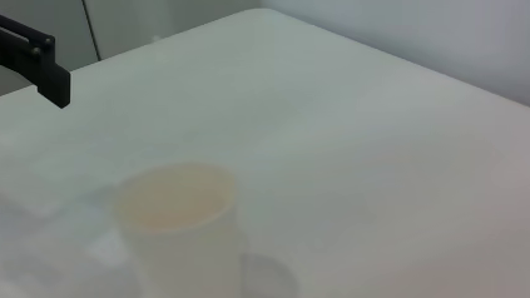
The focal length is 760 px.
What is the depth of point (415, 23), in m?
0.696
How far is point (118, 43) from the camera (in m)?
1.916
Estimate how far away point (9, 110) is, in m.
0.776
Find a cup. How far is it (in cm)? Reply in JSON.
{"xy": [174, 210], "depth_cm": 44.3}
